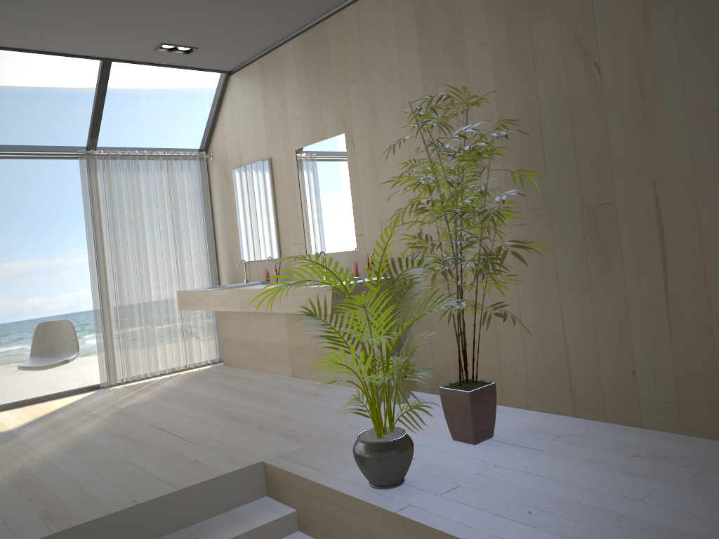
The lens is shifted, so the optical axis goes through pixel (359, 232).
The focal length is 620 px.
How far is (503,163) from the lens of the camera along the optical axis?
137 inches

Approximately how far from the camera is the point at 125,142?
605 inches

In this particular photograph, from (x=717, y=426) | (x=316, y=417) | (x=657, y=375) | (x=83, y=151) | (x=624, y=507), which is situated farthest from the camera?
(x=83, y=151)

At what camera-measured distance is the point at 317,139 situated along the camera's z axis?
482 cm

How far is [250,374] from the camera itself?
541 centimetres

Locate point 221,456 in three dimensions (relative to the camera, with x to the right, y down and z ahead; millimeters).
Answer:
(-715, 1164, 3223)

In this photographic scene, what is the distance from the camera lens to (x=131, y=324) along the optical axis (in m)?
5.57

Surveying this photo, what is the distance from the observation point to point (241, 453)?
323cm

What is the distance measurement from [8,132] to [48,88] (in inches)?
54.9

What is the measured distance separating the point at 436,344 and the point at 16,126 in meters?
13.7

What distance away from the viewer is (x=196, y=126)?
52.5 feet

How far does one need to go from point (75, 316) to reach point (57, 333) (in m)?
10.6

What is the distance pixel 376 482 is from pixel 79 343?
1390 cm

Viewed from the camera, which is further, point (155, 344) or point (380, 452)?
point (155, 344)

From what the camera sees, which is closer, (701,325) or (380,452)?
(380,452)

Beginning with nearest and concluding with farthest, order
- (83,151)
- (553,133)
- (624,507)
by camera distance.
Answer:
(624,507) < (553,133) < (83,151)

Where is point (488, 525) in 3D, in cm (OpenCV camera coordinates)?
(45, 102, 215)

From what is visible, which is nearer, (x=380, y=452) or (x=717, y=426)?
(x=380, y=452)

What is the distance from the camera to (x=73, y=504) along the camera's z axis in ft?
9.05

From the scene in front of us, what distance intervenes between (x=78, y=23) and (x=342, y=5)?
72.7 inches

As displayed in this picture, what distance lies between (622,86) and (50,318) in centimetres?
1445

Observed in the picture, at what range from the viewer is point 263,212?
547cm

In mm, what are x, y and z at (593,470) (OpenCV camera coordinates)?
(953, 970, 2529)
